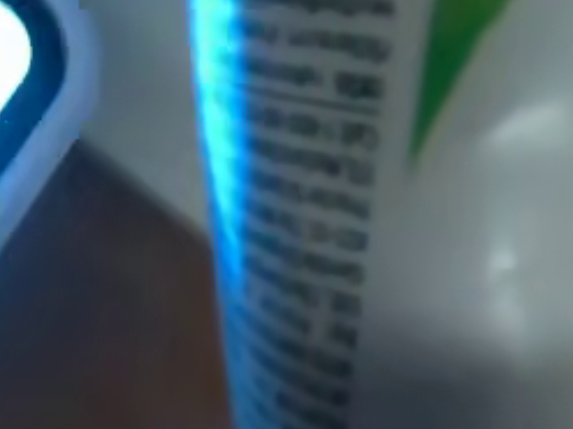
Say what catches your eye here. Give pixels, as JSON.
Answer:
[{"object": "tube", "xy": [423, 256]}]

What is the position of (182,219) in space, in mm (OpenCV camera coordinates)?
(-35, 2, 270)

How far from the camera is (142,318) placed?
0.25 m

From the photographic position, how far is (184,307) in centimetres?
26.0

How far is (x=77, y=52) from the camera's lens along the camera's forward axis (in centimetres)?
16.2

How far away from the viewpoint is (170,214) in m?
0.27

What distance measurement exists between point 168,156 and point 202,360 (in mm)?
69

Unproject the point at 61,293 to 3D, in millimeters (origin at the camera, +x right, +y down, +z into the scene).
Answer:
(-68, 25, 237)

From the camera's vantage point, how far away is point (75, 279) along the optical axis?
24.1 centimetres

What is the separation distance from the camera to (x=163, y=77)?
221mm

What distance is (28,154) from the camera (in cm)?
15.4

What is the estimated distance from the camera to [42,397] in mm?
223
